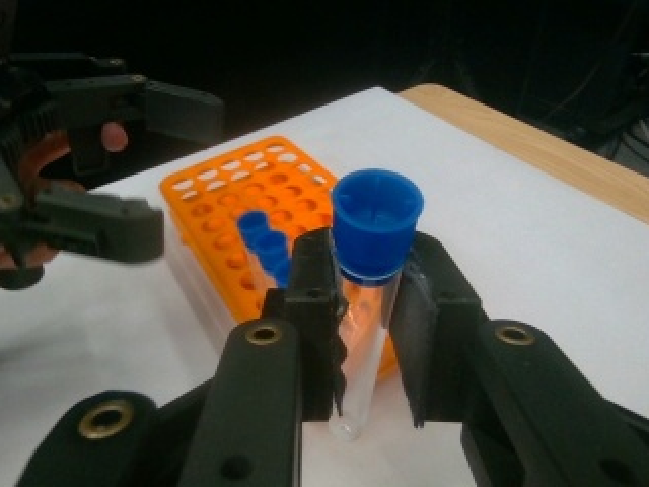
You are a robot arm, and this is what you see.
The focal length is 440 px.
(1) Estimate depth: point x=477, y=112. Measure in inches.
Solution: 22.0in.
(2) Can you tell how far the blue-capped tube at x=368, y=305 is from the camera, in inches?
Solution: 3.4in.
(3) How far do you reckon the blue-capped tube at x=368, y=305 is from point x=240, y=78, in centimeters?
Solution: 114.1cm.
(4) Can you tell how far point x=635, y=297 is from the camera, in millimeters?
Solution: 312mm.
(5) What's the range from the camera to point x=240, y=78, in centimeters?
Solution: 111.8cm.
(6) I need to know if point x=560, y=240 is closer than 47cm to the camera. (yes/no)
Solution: Yes.
